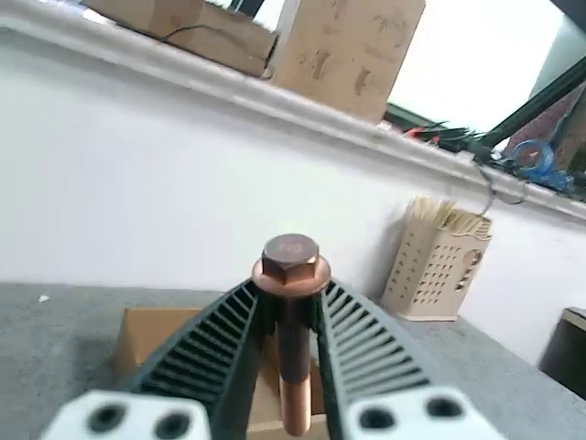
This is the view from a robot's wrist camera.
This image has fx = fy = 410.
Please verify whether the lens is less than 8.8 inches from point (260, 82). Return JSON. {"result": false}
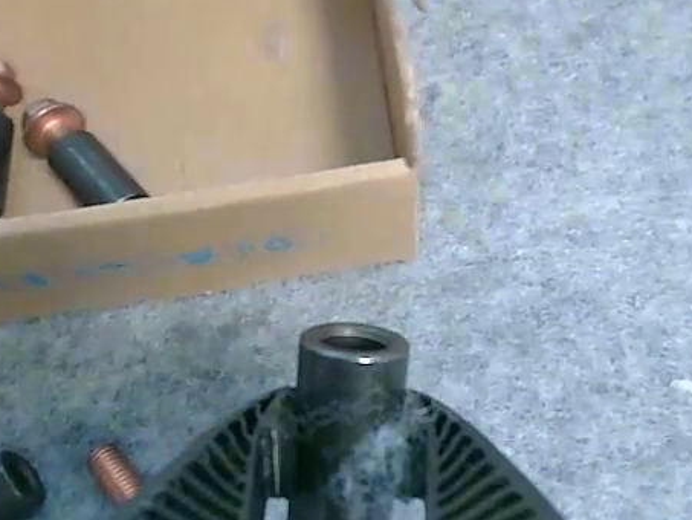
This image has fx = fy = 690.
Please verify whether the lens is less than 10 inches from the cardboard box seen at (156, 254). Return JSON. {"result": true}
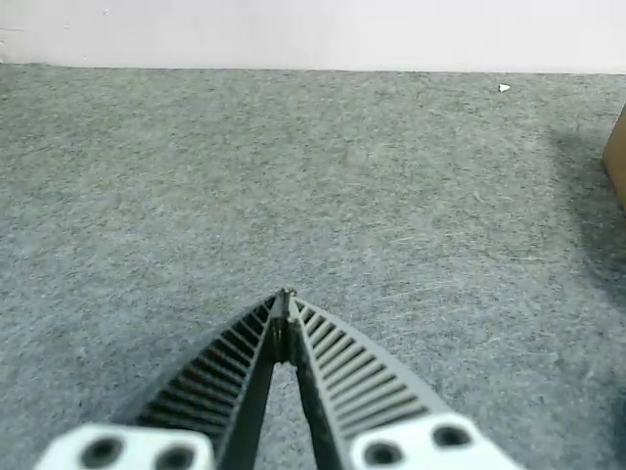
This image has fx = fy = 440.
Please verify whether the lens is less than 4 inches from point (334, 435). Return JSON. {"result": true}
